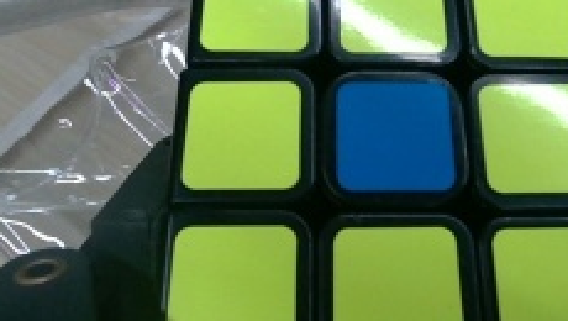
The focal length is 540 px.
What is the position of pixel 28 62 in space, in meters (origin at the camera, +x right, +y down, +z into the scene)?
(-0.147, -0.057, 0.316)

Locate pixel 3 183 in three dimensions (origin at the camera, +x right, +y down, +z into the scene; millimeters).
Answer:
(-145, 12, 290)

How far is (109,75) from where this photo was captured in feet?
1.029

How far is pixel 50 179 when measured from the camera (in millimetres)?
291

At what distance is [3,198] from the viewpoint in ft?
0.943

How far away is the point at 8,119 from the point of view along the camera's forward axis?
303mm

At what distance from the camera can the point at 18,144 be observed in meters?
0.298

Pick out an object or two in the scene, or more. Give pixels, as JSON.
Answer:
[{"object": "cube", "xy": [391, 166]}]

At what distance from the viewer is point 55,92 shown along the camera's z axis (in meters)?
0.309

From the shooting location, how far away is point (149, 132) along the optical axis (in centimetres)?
30.0

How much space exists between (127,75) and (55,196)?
78mm

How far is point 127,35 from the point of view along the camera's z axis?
1.062 feet
